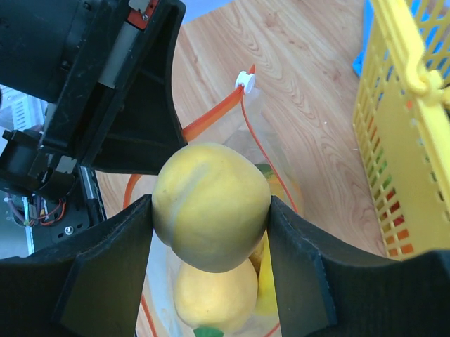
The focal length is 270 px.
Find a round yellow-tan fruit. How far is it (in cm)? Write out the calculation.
Position in the image: (211, 196)
Edges: (182, 261), (237, 152)
Apparent size = √((237 − 182)² + (261 − 152)²) = 122 px
Actual size ≈ 6.0 cm
Distance = focal length × actual size ÷ apparent size = 270 × 6.0 ÷ 122 = 13.3 cm
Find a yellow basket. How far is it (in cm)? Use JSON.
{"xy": [401, 119], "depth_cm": 25.0}
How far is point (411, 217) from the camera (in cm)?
25.7
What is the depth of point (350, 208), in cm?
39.3
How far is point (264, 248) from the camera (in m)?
0.242
